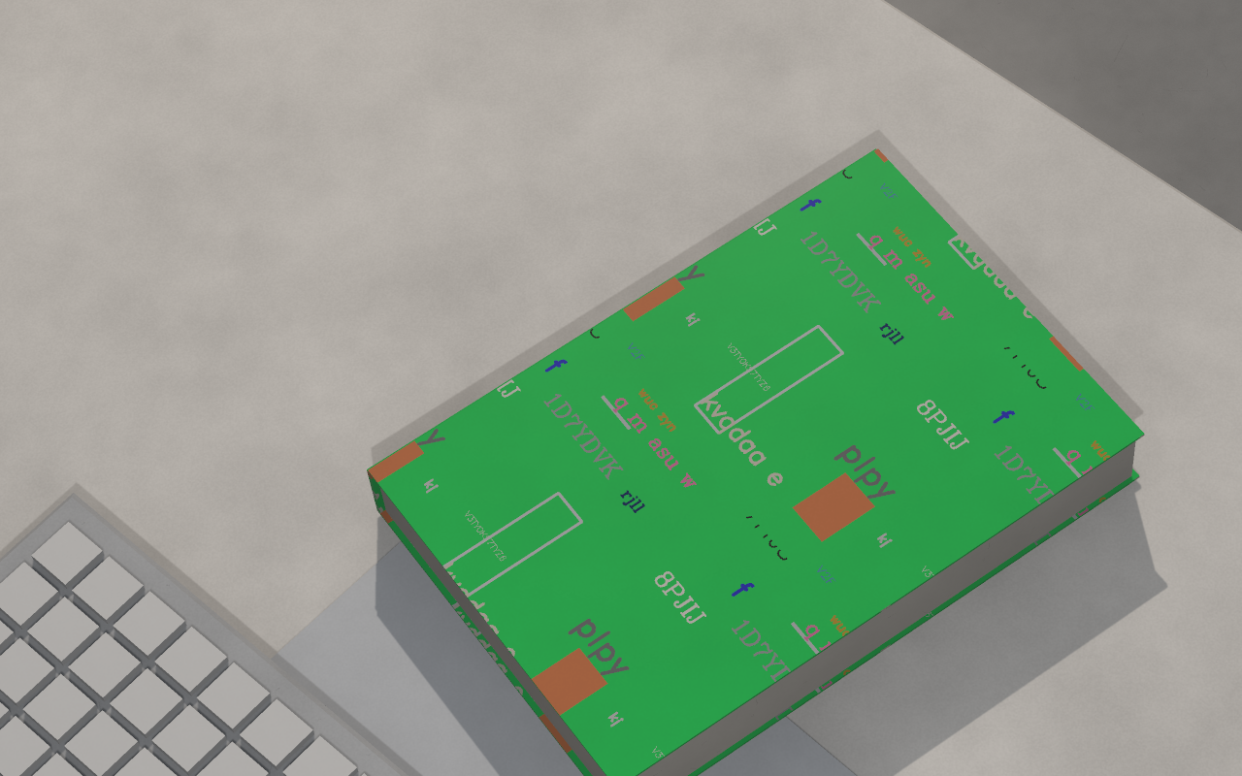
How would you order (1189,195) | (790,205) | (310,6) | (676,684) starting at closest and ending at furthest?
(676,684) < (790,205) < (310,6) < (1189,195)

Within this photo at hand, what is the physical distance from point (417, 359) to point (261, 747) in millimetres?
155

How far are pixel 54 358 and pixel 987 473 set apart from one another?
1.029 feet

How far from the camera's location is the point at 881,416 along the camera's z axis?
3.604ft

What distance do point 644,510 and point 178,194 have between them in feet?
0.717

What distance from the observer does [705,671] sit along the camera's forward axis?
105.7cm

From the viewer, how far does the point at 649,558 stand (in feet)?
3.537

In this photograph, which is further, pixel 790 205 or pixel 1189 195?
pixel 1189 195

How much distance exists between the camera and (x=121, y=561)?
1106 millimetres

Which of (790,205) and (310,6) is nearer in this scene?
(790,205)

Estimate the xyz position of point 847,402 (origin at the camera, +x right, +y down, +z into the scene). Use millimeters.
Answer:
(71, 4, 1102)

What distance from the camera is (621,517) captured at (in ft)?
3.563

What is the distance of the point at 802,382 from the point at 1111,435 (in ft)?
0.321

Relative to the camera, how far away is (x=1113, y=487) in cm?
110.9

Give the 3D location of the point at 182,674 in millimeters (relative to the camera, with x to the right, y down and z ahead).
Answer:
(-135, 88, 1080)

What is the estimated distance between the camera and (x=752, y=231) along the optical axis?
1.138 m

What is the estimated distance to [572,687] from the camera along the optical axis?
1.057m
